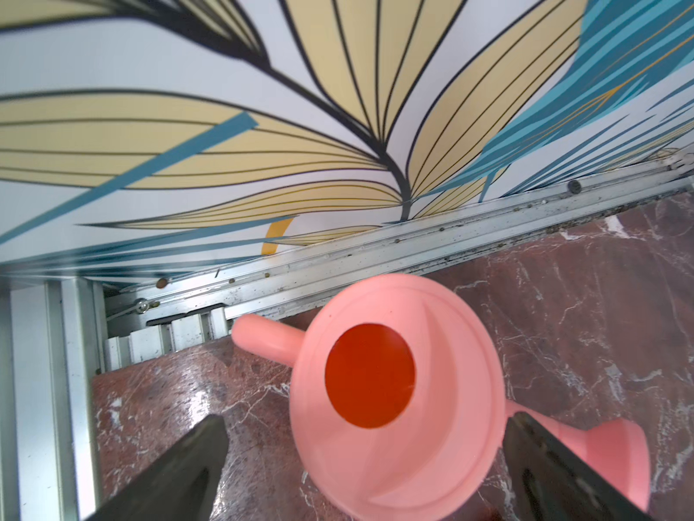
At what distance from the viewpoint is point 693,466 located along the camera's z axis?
248mm

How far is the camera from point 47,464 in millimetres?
201

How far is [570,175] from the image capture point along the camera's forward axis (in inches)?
13.61

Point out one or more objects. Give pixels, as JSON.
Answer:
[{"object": "pink watering can", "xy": [391, 374]}]

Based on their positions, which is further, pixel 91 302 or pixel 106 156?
pixel 91 302

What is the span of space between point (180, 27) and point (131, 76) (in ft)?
0.077

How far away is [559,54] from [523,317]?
0.204m

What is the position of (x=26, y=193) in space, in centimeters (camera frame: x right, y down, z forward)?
(-13.4, -2.6, 13.1)

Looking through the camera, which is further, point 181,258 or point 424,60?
point 181,258

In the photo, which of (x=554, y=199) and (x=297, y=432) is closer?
(x=297, y=432)

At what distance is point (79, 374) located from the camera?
0.215m

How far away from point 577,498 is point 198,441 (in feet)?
0.308

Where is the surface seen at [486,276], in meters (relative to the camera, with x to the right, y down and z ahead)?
(0.133, 0.014, 0.268)

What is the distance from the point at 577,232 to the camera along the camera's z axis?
29.1 cm

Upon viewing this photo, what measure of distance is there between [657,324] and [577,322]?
0.095m

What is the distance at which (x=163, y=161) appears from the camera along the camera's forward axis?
134 millimetres

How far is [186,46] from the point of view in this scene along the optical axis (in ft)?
0.292

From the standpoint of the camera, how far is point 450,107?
0.491 feet
